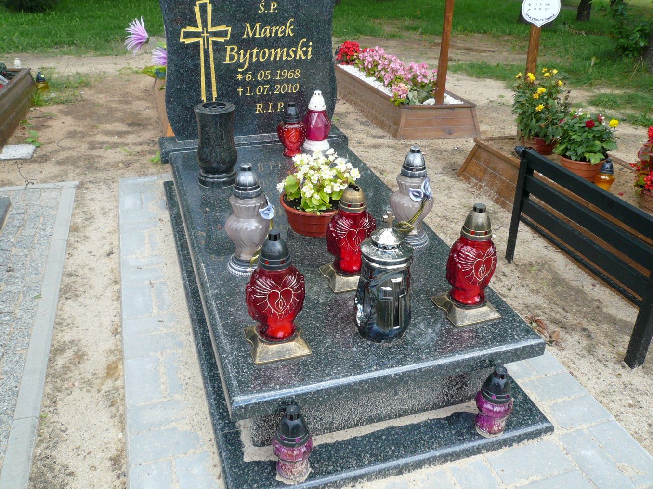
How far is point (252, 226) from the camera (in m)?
1.642
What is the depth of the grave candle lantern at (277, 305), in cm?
138.2
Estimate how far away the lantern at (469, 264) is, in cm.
155.3
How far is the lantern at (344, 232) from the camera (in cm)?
168.3
